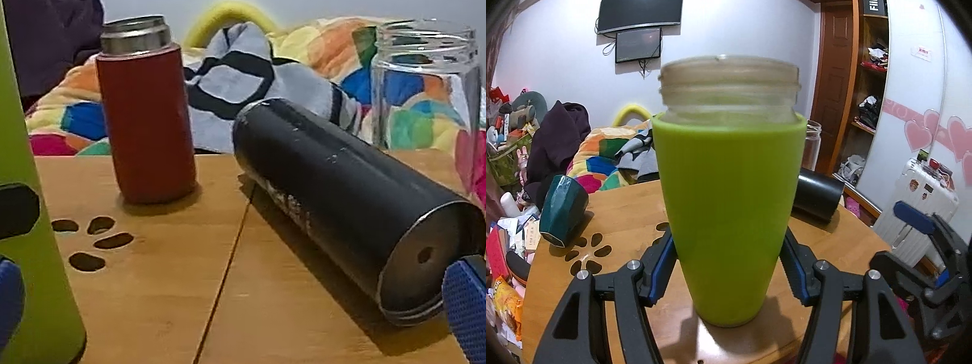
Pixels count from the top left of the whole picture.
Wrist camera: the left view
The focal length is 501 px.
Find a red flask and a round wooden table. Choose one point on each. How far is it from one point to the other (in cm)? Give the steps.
Red flask: pixel (148, 111), depth ≈ 33.4 cm
Round wooden table: pixel (306, 361), depth ≈ 19.9 cm
Gap in the image plane ≈ 14.2 cm
Depth gap = 33.4 − 19.9 = 13.5 cm
Straight-line distance = √(gap in the image plane² + depth gap²) = √(14.2² + 13.5²) = 19.6 cm
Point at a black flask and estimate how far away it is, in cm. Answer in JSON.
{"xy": [346, 208], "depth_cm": 22.7}
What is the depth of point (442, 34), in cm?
26.8
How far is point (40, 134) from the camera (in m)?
0.780
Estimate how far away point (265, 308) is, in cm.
23.7
